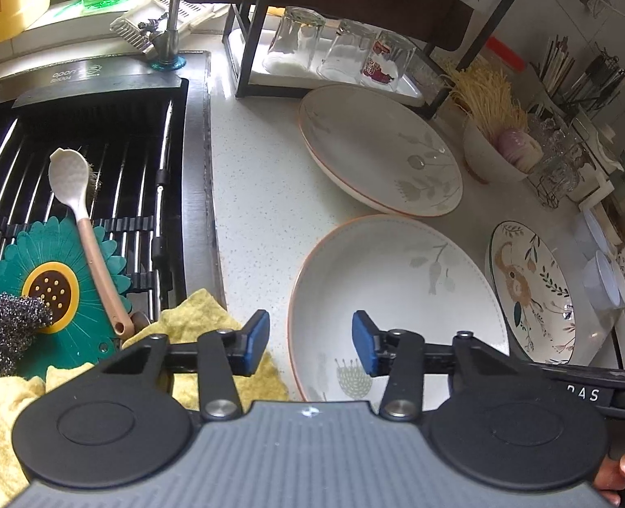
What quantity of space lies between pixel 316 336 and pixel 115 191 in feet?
0.886

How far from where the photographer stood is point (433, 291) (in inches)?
9.68

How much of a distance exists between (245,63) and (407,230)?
0.743ft

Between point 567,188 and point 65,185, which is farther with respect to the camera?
point 567,188

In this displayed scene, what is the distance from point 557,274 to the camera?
31.4 cm

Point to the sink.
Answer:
(88, 154)

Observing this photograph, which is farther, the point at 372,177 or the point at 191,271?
the point at 372,177

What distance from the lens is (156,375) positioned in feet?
0.230

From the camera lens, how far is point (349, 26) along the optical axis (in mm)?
314

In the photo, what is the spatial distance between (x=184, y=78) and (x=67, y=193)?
0.185 m

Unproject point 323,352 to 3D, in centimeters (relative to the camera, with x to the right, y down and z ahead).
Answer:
(0.7, 6.5, 19.6)

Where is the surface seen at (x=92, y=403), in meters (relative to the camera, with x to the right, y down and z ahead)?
(-0.050, 0.035, 0.051)

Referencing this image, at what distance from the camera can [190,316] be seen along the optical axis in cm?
17.9

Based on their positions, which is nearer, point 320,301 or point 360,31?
point 320,301

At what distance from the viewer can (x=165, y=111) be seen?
28.2 cm

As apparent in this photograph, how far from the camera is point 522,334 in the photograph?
26.3cm

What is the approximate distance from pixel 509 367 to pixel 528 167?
1.217 ft

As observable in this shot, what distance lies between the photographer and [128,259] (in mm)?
262

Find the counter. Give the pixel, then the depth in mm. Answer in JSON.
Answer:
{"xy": [251, 194], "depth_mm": 243}
